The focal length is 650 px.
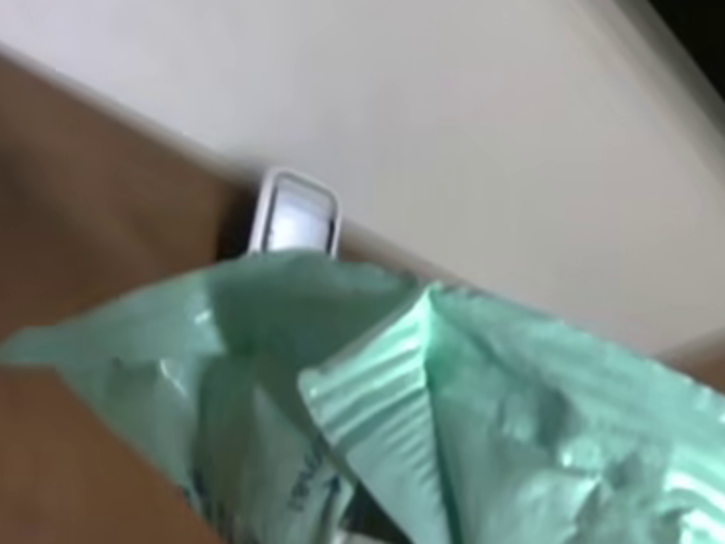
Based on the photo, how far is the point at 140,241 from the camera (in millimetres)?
573

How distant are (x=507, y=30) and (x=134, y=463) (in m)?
0.440

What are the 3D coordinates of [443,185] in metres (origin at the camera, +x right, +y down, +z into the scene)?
(0.086, -0.089, 0.669)

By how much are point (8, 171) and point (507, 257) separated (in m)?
0.509

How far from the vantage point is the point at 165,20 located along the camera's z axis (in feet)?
1.720

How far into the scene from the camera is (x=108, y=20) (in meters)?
0.527

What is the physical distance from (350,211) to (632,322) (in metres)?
0.471

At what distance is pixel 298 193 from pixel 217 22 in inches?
6.14

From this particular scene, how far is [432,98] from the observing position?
575 millimetres

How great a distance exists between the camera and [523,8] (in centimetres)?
50.1

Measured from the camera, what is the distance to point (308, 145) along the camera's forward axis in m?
0.630

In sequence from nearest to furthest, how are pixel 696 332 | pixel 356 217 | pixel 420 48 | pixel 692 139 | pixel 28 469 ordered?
pixel 28 469 < pixel 420 48 < pixel 692 139 < pixel 356 217 < pixel 696 332

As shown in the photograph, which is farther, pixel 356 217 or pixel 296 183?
pixel 356 217

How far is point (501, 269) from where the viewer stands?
0.796 meters

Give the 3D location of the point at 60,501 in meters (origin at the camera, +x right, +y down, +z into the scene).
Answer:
(-0.199, 0.153, 0.447)

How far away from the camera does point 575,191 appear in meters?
0.672

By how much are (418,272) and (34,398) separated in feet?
1.480

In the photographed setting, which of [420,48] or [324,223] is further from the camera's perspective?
[324,223]

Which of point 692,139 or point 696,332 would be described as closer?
point 692,139

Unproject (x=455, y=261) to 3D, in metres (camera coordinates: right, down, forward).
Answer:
(0.115, -0.013, 0.781)

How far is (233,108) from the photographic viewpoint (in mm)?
594

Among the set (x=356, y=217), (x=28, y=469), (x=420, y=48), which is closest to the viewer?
(x=28, y=469)

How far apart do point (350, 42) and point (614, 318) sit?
0.575 metres
